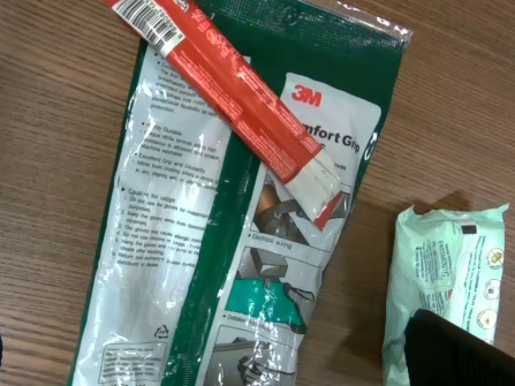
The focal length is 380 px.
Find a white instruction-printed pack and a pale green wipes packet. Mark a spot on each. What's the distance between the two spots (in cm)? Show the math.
White instruction-printed pack: pixel (214, 252), depth ≈ 20.0 cm
Pale green wipes packet: pixel (449, 242), depth ≈ 20.6 cm
Offset across the image ≈ 13.1 cm
Depth offset = 20.6 − 20.0 = 0.6 cm
Distance = √(offset across the image² + depth offset²) = √(13.1² + 0.6²) = 13.1 cm
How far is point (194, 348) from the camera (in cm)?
20.7
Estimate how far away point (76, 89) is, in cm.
18.7
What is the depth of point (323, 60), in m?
0.198
